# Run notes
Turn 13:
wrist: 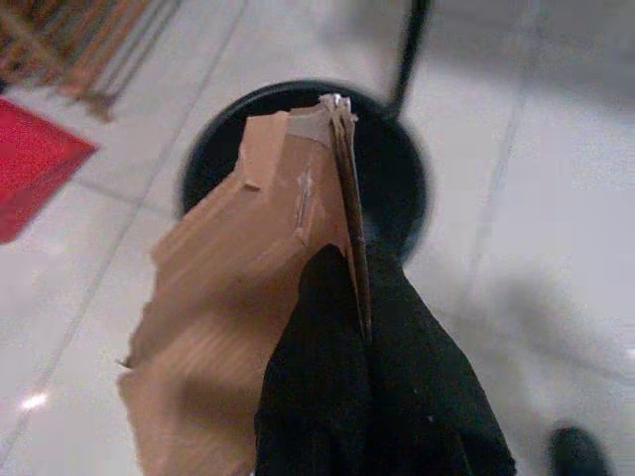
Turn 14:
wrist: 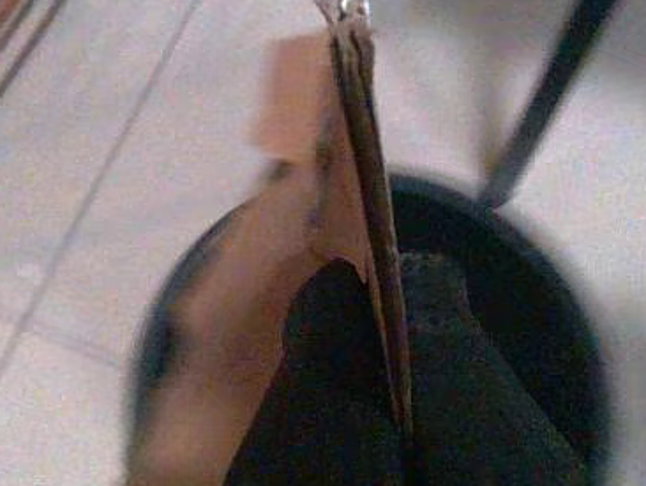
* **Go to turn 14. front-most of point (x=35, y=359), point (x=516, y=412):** point (x=516, y=412)
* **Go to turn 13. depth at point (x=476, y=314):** 57.6 cm
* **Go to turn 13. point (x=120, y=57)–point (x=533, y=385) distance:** 84.3 cm
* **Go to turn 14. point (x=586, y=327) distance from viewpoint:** 36.1 cm
